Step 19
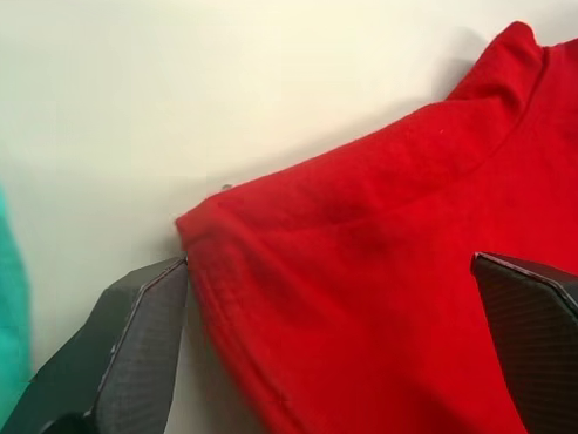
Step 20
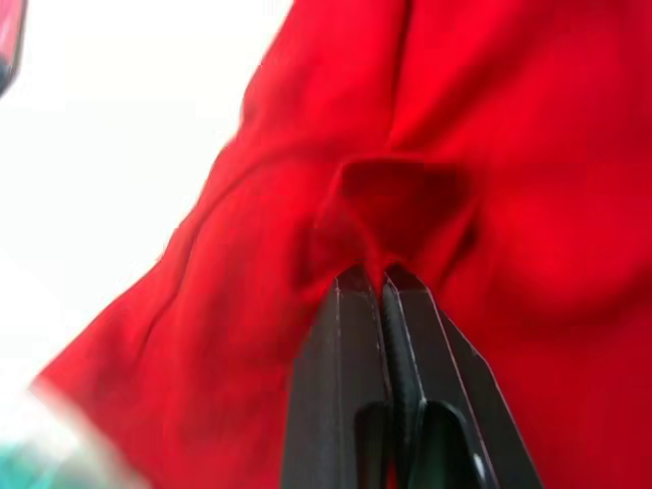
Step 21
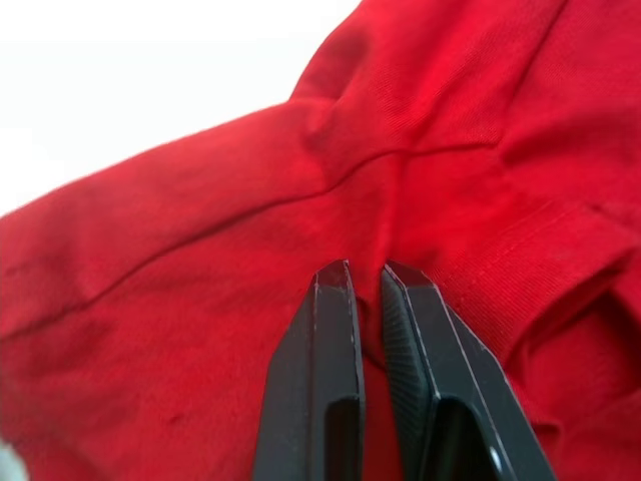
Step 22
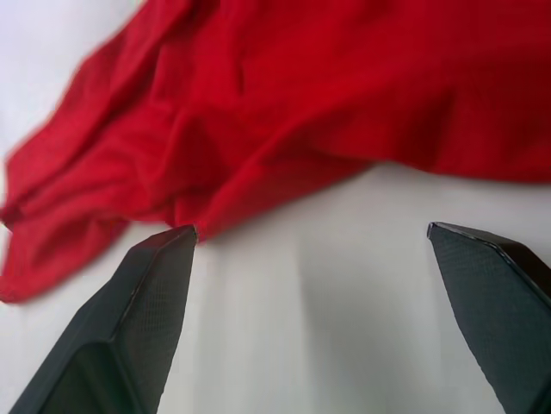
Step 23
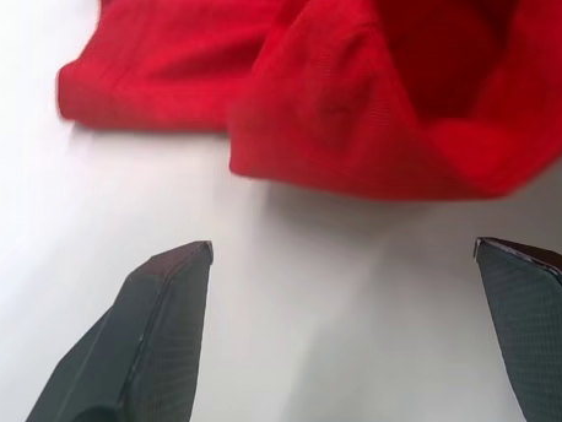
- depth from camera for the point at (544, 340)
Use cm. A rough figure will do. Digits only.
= 7
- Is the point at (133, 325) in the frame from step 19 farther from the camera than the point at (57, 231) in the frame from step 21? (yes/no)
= No.
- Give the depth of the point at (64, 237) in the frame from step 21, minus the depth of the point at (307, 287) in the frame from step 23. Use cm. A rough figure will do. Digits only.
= -5
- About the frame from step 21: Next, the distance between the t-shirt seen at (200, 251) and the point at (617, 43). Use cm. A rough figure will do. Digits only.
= 13
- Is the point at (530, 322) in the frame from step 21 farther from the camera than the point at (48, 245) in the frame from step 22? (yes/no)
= No.
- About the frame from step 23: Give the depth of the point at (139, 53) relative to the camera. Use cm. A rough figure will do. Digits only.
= 23
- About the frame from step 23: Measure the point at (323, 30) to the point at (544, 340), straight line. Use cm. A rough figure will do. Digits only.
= 8
